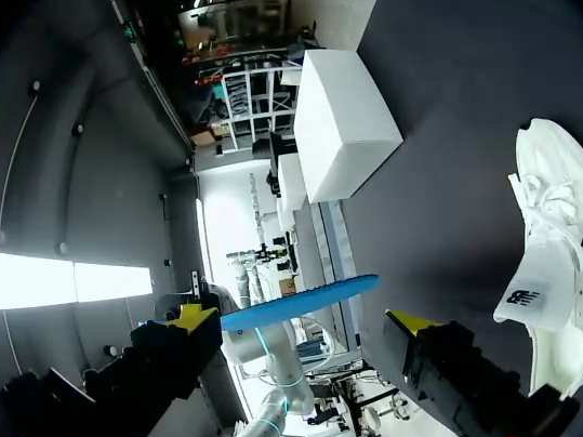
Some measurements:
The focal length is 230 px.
**What is the direct line distance between the surface at (262, 217) and the surface at (413, 272)? Answer in m.**
about 3.83 metres

**Where along the depth axis is the surface at (194, 171), counting from the camera? Answer in m.**
about 4.78 metres

**Give me the direct distance from the surface at (194, 171) to the surface at (294, 155). Answer in m.**
about 4.00 metres

**What distance is there between the surface at (332, 250) and the surface at (350, 419)? Answer in m.**
about 1.40 metres

**So how far away from us is the surface at (413, 272) in this picture? Answer in m.**
about 0.45 metres

**I'd like to know which is nearer the camera: the surface at (332, 250) or the surface at (262, 217).**
the surface at (332, 250)

